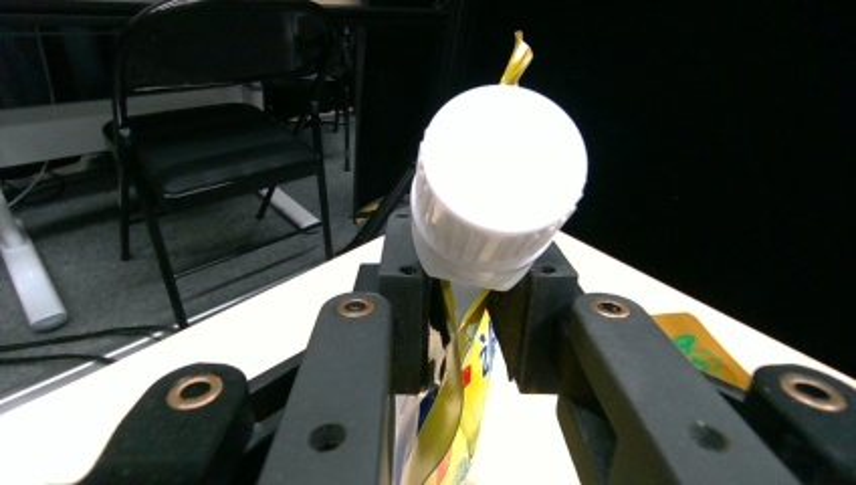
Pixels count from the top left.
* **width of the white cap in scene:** 2.4 centimetres
